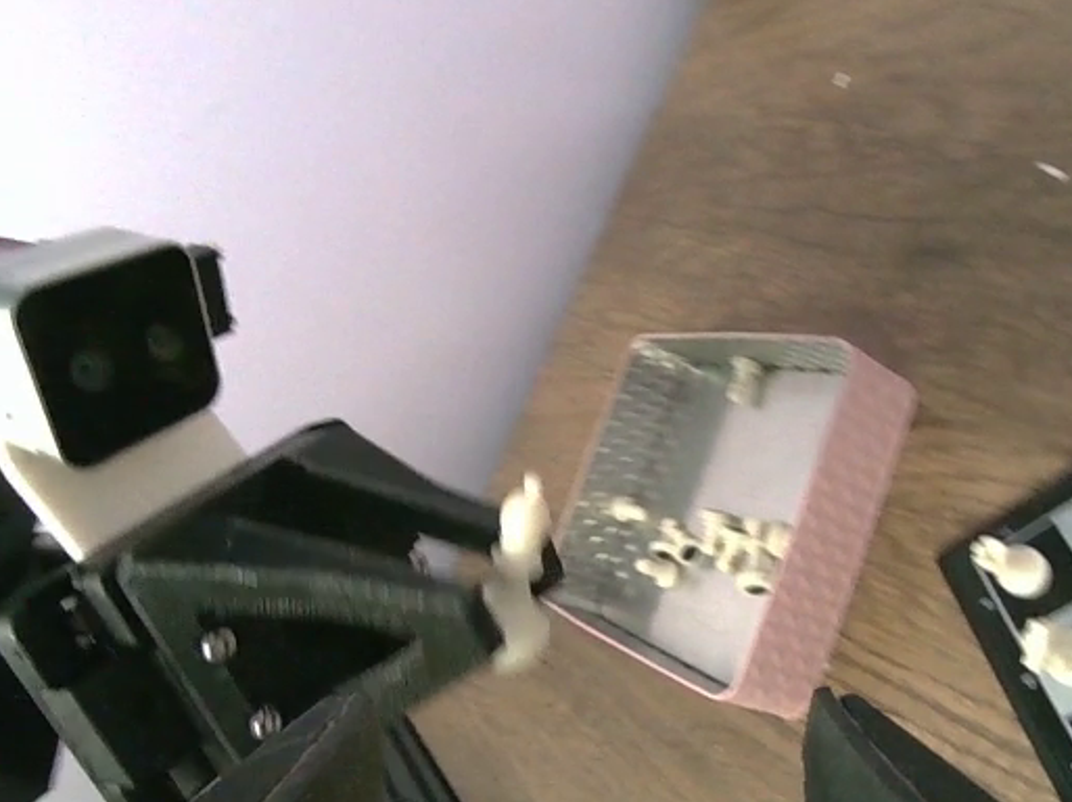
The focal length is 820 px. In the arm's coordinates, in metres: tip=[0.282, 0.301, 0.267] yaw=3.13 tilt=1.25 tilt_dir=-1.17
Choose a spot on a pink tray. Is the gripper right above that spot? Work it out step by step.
Pink tray: pixel (845, 552)
Going straight down, the gripper lands: right of the image
Offset right in the image ≈ -0.104 m
Offset up in the image ≈ 0.147 m
Image right, in the arm's axes = (cos(yaw), sin(yaw)) = (cos(3.13), sin(3.13)) = (-1.000, 0.012)
Image up, in the arm's axes = (-sin(yaw), cos(yaw)) = (-0.012, -1.000)
Move = offset right * image right + offset up * image up = -0.104 * (-1.000, 0.012) + 0.147 * (-0.012, -1.000) = (0.102, -0.148) m
New position = tip + move = (0.282, 0.301) + (0.102, -0.148) = (0.384, 0.153) m
Distance to move = sqrt(0.102^2 + (-0.148)^2) = 0.180 m
Lined up (within 0.02 m)? 0.180 >= 0.02, so no
